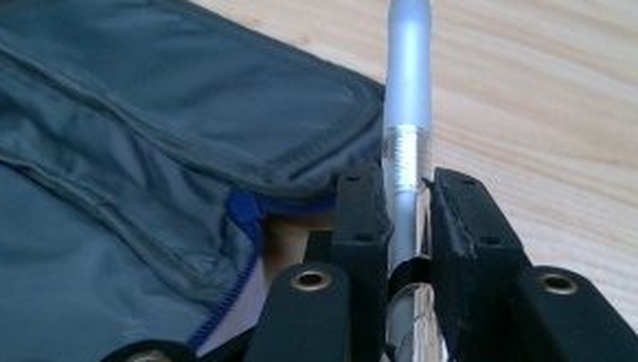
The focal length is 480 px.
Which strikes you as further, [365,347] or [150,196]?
[150,196]

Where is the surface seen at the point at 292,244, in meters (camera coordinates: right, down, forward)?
(-0.010, 0.026, 0.196)

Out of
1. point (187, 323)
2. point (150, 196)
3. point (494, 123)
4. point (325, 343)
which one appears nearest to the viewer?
point (325, 343)

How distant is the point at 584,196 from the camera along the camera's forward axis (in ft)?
0.66

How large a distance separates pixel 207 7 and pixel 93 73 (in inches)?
3.82

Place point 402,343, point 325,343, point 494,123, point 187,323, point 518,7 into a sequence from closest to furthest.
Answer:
point 325,343
point 402,343
point 187,323
point 494,123
point 518,7

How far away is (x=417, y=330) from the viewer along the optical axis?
0.09 m

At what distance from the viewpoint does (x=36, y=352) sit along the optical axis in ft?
0.56

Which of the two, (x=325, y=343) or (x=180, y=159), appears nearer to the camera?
(x=325, y=343)

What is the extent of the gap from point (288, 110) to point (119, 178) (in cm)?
7.4

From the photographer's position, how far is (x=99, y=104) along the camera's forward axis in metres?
0.19

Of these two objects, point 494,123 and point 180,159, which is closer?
point 180,159

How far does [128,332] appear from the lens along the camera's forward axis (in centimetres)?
17.4

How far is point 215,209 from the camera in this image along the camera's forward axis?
0.18 meters

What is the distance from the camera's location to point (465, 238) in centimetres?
7.7

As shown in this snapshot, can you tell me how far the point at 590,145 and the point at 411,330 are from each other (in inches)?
6.96

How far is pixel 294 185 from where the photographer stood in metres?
0.17

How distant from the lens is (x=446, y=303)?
8.3cm

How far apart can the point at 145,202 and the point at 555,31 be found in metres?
0.24

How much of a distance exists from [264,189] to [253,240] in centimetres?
1.8

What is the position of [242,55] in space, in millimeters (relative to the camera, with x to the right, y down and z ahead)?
(-36, -59, 233)

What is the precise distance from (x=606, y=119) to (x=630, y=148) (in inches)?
0.76

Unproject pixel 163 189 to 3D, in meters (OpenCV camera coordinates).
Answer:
(-0.059, 0.004, 0.190)
